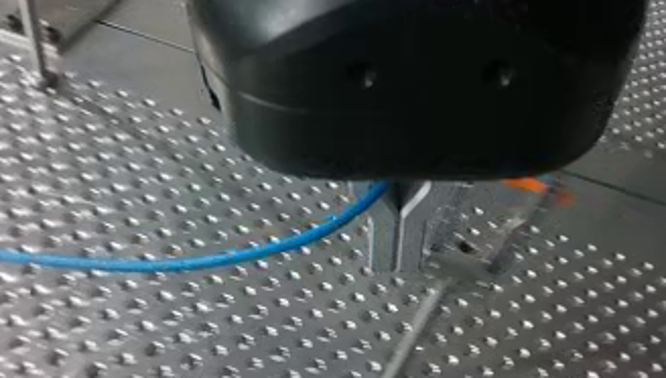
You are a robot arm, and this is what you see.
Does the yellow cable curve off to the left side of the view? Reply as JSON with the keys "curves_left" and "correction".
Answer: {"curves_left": true, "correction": "The cable is blue, not yellow."}
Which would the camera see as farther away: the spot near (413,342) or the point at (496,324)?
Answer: the point at (496,324)
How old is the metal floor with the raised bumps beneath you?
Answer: I can't tell how old the metal floor is from this photo.
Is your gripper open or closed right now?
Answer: It looks closed.
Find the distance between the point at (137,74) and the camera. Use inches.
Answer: 18.0 inches
